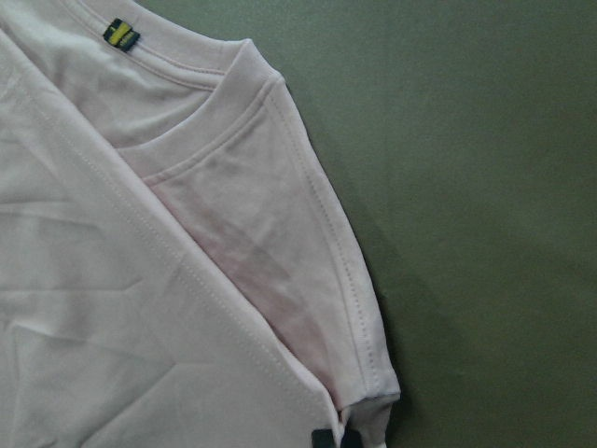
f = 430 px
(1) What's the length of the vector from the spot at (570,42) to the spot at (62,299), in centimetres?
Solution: about 24.3 cm
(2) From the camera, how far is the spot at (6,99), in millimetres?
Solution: about 217 mm
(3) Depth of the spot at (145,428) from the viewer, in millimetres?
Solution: about 190 mm
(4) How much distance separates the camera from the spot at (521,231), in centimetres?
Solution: about 16.2 cm
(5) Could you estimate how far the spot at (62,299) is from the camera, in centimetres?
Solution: about 20.5 cm
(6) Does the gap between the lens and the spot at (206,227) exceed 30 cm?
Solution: no
